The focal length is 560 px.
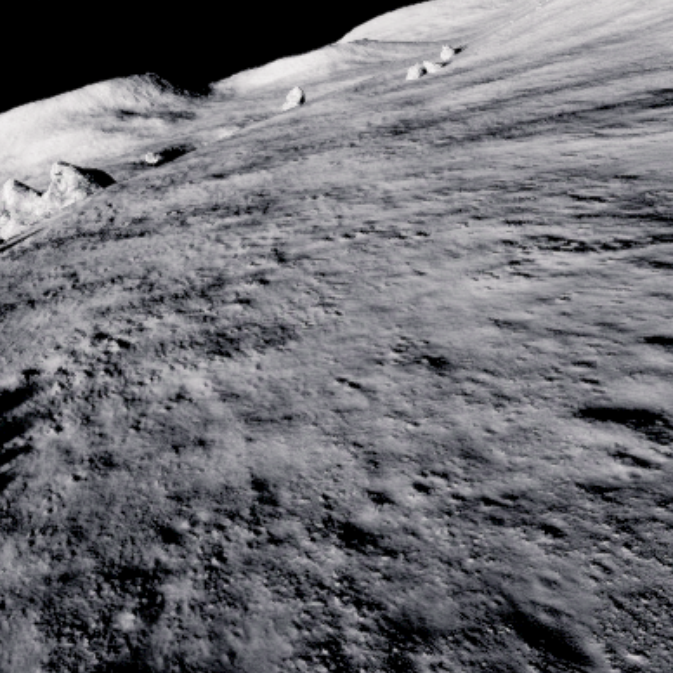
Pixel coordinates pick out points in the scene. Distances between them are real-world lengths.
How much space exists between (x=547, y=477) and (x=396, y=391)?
4525 millimetres

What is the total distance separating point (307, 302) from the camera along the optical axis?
20.2 meters

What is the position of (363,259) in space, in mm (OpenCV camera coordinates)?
(1030, -3067, 23096)

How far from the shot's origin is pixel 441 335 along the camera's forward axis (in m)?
15.4

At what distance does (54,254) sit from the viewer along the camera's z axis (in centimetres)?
4256

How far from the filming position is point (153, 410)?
50.7ft

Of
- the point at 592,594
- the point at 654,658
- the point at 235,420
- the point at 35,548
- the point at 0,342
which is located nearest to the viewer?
the point at 654,658

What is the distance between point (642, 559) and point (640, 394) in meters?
4.35

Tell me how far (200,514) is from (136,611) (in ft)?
7.72

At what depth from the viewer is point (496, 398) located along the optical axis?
1204 centimetres

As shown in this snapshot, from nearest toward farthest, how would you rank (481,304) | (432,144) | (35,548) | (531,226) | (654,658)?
(654,658) < (35,548) < (481,304) < (531,226) < (432,144)

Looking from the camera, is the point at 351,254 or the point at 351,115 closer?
the point at 351,254

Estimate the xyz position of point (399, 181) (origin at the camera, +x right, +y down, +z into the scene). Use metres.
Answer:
(3.73, -9.28, 34.90)

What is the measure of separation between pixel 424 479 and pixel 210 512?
4.25 m

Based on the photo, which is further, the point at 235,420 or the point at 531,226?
the point at 531,226

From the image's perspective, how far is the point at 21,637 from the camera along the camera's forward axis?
8656 mm

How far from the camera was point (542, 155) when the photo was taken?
31.6m

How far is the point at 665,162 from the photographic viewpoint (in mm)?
24833

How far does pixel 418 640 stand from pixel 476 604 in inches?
37.4

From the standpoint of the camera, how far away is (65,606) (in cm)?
915

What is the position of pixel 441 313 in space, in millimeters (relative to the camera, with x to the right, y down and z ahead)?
(3060, -634, 16739)

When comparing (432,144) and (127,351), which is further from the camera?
(432,144)

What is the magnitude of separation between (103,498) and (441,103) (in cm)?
6400
